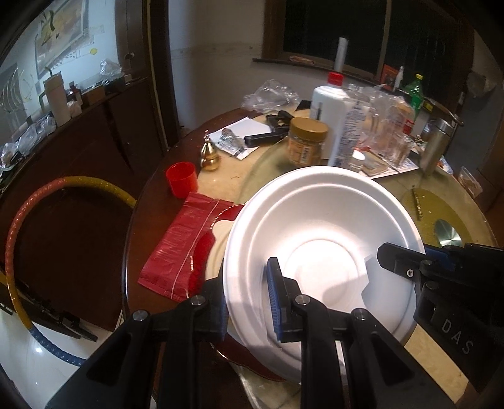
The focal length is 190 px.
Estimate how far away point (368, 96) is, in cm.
37.2
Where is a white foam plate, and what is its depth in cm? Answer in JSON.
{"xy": [321, 238], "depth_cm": 14.0}
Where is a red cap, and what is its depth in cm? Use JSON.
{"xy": [335, 79], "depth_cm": 27.6}
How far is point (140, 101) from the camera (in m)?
0.949
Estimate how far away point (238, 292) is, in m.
0.083
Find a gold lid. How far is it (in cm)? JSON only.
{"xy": [309, 127], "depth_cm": 30.3}
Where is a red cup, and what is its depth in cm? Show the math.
Position in the image: (182, 179)
Endpoints: (168, 185), (197, 174)
Size in pixels = sqrt((197 - 168)^2 + (185 - 174)^2) = 31 px
Physical size: about 5.3 cm
Depth = focal length * physical size / size in pixels = 190 * 5.3 / 31 = 32.5 cm
